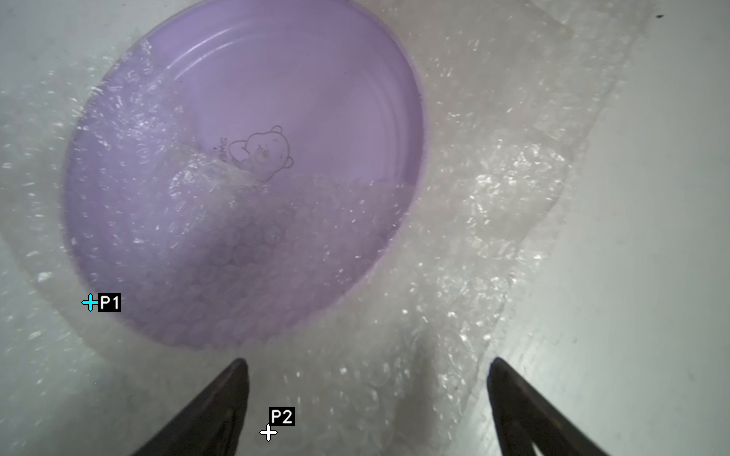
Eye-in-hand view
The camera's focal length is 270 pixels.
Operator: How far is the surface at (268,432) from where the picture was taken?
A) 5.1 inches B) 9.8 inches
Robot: A
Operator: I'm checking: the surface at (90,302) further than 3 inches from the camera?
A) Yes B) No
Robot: A
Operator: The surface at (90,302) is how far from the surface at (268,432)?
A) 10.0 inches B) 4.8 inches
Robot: B
